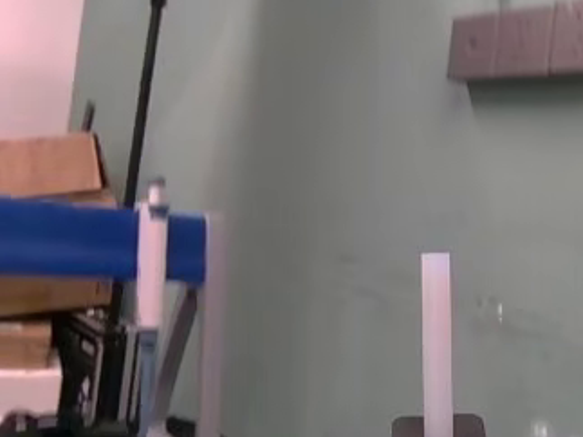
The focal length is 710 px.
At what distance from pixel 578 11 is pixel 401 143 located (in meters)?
0.370

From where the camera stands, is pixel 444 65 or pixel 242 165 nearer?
pixel 444 65

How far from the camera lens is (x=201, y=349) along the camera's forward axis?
749 mm

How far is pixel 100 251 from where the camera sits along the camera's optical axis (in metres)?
0.708

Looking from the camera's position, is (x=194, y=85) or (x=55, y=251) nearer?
(x=55, y=251)

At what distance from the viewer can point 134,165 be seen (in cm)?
128.6

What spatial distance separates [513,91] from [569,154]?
129mm

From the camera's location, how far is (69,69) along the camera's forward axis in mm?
2686

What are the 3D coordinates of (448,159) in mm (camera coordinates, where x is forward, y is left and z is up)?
(978, -220, 82)

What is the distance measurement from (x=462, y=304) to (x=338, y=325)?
0.967 ft

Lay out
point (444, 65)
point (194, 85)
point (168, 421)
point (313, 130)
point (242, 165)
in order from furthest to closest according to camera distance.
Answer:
point (194, 85)
point (242, 165)
point (313, 130)
point (444, 65)
point (168, 421)

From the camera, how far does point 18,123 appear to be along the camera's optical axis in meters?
2.633

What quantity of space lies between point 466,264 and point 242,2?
0.903 metres

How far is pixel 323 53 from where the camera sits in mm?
1277

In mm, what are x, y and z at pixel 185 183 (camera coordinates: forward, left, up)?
(1772, 252, 87)

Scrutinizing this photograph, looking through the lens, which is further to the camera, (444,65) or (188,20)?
(188,20)

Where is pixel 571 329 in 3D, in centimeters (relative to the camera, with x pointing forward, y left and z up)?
(78.4, -31.9, -12.8)

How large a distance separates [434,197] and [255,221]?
528 millimetres

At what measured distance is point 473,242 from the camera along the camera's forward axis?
0.925 meters

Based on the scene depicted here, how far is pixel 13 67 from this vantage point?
8.549 feet

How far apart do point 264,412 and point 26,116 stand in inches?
67.49

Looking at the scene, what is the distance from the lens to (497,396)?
2.865ft

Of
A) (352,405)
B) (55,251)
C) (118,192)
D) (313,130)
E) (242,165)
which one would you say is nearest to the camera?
(55,251)
